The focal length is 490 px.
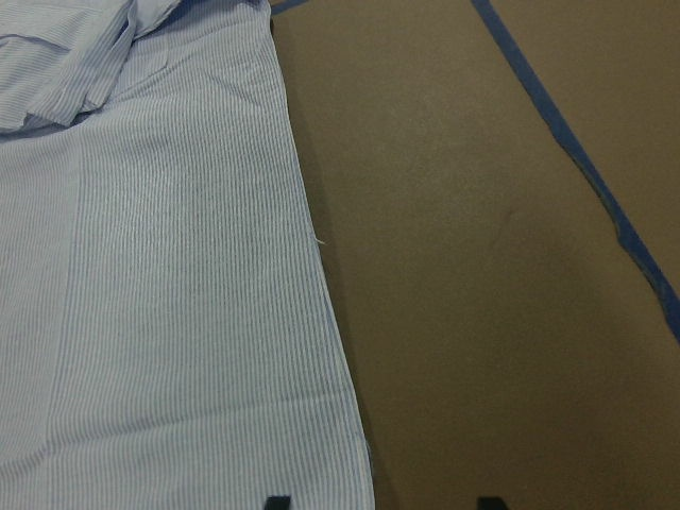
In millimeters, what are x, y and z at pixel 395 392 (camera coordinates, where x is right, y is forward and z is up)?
(25, 226, -64)

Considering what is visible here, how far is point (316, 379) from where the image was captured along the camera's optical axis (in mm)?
235

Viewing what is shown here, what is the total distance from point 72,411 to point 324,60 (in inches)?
10.13

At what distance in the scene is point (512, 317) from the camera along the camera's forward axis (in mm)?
228

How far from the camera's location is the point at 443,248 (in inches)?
9.87

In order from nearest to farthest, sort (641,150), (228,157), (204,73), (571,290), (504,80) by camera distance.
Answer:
(571,290)
(641,150)
(504,80)
(228,157)
(204,73)

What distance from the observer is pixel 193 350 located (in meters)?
0.258

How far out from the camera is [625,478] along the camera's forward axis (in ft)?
0.630

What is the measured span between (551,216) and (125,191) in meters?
0.256

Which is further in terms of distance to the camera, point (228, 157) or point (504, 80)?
point (228, 157)

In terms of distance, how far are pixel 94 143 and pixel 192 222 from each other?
0.108 metres

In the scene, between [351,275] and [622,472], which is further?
[351,275]

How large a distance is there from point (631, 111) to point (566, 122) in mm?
32

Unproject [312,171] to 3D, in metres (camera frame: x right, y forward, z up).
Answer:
(-0.017, 0.290, 0.048)

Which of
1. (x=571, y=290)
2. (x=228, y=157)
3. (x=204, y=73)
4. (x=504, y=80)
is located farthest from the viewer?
(x=204, y=73)

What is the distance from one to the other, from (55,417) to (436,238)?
220 millimetres

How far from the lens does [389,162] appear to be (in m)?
0.280

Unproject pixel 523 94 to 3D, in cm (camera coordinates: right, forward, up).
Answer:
(10.3, 27.9, 9.1)

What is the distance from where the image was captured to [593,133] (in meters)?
0.258

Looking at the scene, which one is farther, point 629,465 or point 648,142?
point 648,142

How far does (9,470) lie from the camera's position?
0.822ft

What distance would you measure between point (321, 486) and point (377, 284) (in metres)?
0.097

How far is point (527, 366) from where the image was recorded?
21.8 cm
